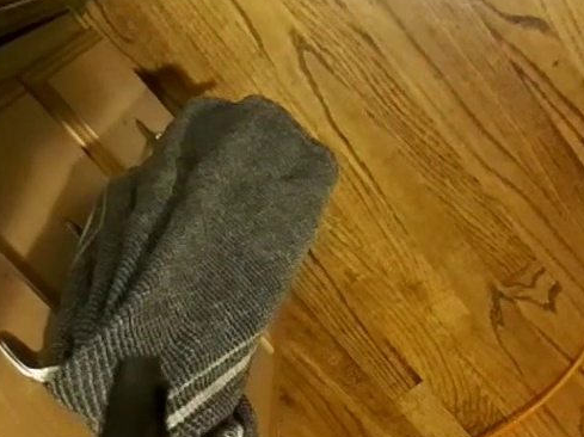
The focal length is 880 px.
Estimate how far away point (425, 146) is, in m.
1.137
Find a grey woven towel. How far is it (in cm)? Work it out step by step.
Location: (204, 221)
Endpoints: (75, 258), (273, 315)
Span in the image = sqrt((273 - 75)^2 + (315 - 258)^2) = 206 px
Physical span ≈ 12.1 cm
Distance from the camera = focal length * physical span / span in the image = 880 * 12.1 / 206 = 51.7 cm
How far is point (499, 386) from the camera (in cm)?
128.8
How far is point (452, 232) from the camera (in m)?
1.185
